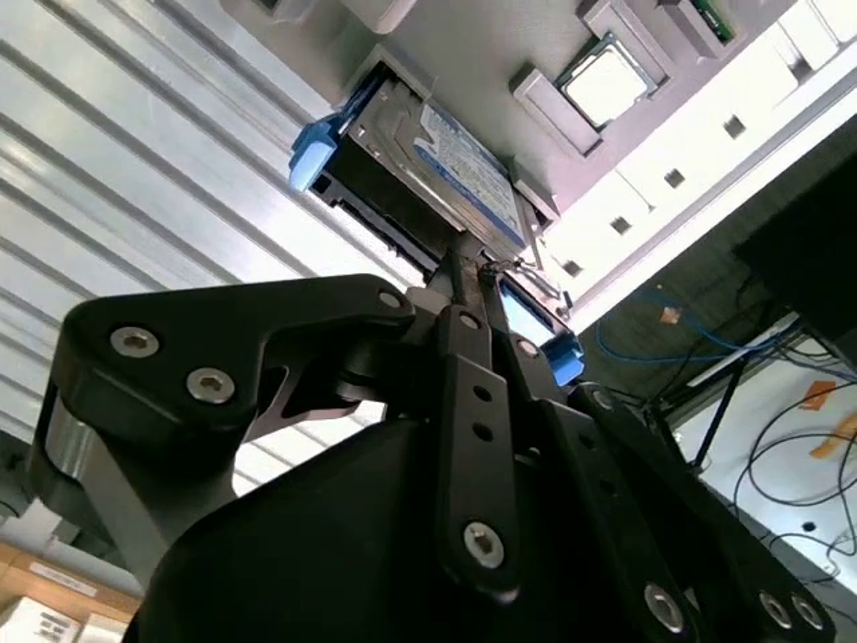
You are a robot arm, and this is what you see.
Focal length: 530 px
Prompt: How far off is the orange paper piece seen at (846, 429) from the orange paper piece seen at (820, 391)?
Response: About 15.6 centimeters.

